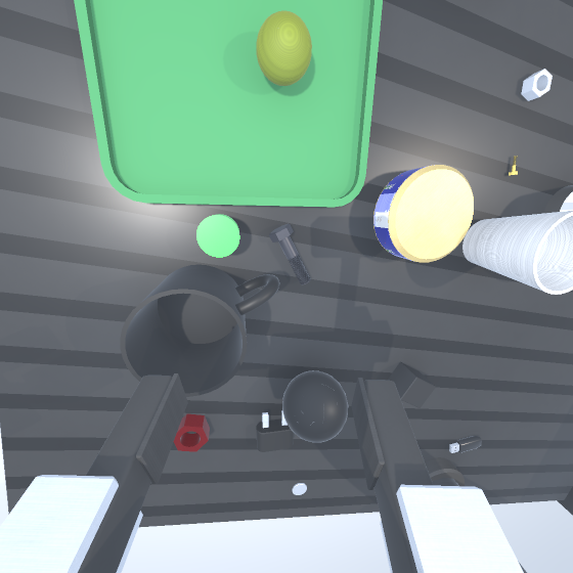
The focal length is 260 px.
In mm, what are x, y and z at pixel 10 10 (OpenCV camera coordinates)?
(-183, -183, 173)

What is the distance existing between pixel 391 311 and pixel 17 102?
364 millimetres

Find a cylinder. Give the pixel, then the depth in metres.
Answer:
(218, 235), 0.205 metres

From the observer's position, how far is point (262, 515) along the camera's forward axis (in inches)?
13.65

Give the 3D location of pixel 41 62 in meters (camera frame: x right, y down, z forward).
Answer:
(-0.172, -0.157, 0.183)

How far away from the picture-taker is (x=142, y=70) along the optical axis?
19.2cm

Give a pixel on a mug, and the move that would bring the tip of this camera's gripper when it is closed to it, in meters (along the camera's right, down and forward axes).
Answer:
[193, 327], offset (-0.081, -0.008, 0.131)

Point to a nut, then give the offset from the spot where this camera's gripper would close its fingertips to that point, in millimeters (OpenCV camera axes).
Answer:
[191, 439], offset (-94, 118, 162)

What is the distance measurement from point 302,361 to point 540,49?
0.375 m

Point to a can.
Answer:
(424, 213)

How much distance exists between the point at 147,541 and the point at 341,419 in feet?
5.006

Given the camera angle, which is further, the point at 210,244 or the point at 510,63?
the point at 510,63

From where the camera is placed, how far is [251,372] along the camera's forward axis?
0.283 metres

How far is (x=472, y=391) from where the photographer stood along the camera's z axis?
352 mm

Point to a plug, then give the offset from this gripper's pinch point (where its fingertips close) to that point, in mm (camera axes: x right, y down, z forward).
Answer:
(273, 434), offset (-6, 115, 167)

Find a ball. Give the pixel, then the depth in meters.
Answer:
(315,406), 0.238 meters

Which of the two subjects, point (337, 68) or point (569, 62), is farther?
point (569, 62)

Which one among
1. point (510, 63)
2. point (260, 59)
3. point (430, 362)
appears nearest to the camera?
point (260, 59)

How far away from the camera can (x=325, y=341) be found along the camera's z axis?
289mm

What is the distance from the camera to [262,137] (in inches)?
8.60

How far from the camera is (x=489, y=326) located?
0.325 m

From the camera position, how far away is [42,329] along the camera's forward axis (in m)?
0.233

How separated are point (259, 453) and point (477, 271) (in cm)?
33.3
